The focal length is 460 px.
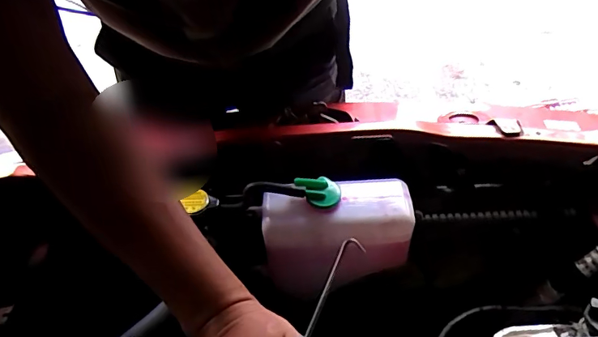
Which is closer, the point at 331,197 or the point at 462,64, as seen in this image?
the point at 331,197

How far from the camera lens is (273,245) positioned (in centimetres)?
54.9

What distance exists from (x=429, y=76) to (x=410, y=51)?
0.15 metres

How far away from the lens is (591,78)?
74.22 inches

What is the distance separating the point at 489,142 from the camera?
57.7 centimetres

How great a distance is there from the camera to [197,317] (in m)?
0.36

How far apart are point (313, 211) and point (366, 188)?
71 millimetres

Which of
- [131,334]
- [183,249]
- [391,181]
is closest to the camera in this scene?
[183,249]

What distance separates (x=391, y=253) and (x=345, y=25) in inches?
12.93

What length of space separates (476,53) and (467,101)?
0.27 metres

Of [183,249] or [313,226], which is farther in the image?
[313,226]

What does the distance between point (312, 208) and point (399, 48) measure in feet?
5.67

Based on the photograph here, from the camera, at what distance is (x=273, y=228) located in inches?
21.25

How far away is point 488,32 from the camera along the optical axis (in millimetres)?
2004

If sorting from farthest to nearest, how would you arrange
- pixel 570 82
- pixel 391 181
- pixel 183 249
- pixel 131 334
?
1. pixel 570 82
2. pixel 391 181
3. pixel 131 334
4. pixel 183 249

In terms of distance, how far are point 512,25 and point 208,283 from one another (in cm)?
203.1

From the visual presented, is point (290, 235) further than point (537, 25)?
No

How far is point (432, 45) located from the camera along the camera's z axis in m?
2.06

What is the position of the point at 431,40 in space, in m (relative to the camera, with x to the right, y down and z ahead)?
(0.597, -0.575, 2.067)

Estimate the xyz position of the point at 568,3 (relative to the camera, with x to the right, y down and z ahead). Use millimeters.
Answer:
(1134, -694, 1930)

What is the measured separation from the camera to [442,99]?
198.6 cm

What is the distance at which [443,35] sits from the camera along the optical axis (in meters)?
2.06

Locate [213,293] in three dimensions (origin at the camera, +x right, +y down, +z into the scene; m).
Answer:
(-0.068, 0.100, 0.366)
